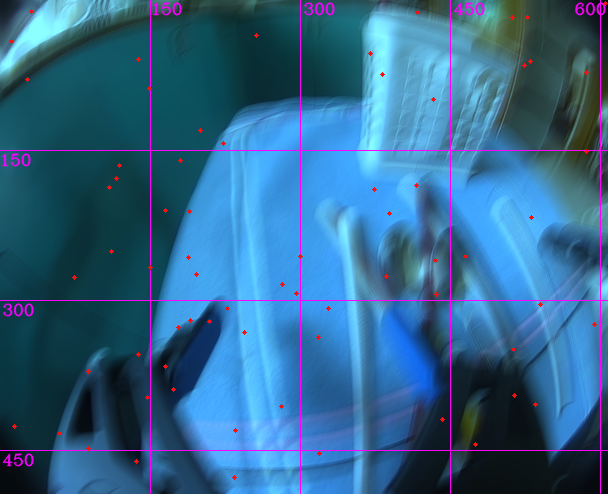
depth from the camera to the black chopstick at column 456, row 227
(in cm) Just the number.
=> 18
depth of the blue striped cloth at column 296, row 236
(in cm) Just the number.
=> 19
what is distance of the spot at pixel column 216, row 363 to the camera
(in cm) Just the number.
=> 13
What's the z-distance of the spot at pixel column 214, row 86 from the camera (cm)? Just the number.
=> 77
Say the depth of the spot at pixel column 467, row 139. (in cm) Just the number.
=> 18
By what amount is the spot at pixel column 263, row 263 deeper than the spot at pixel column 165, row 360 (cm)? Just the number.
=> 11
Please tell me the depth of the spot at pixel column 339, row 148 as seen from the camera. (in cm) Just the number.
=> 26
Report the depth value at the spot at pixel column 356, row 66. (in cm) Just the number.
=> 109
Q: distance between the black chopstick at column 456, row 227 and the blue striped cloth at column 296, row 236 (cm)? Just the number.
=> 15
